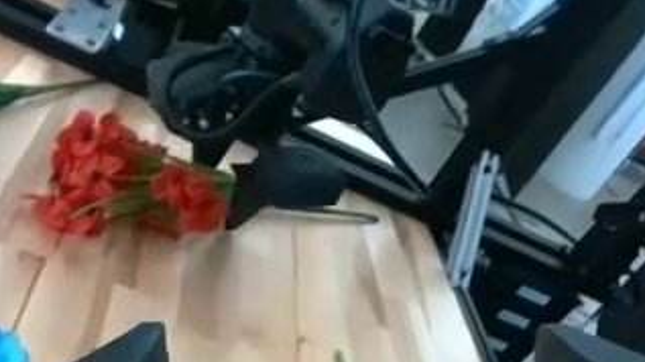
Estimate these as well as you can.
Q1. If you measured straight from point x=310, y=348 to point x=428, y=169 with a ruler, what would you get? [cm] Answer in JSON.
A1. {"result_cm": 38.7}

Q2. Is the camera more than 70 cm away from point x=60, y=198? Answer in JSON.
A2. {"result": false}

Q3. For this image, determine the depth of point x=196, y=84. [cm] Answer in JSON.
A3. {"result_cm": 43.8}

